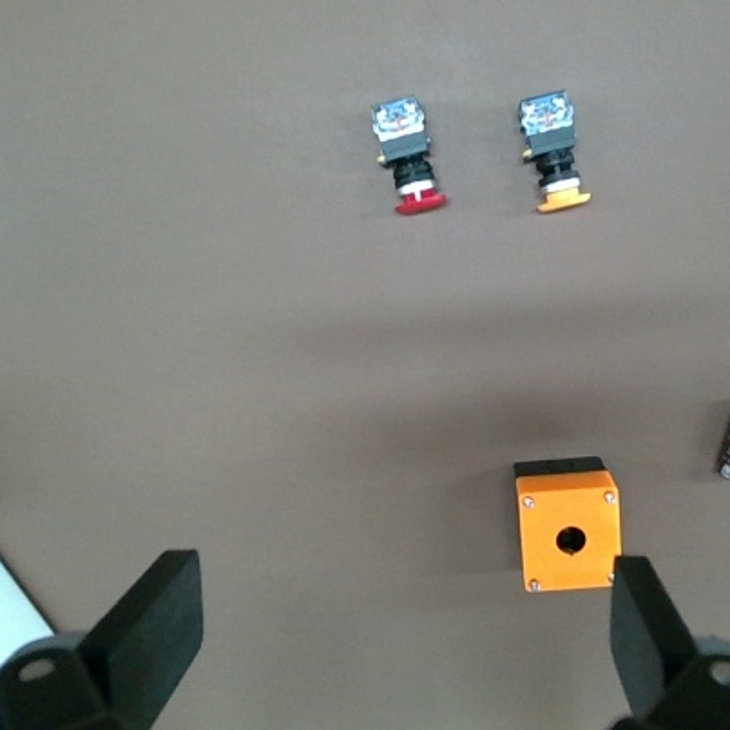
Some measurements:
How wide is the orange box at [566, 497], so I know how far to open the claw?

Approx. 7.1 centimetres.

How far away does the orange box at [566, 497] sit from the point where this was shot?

Approx. 50.7 centimetres.

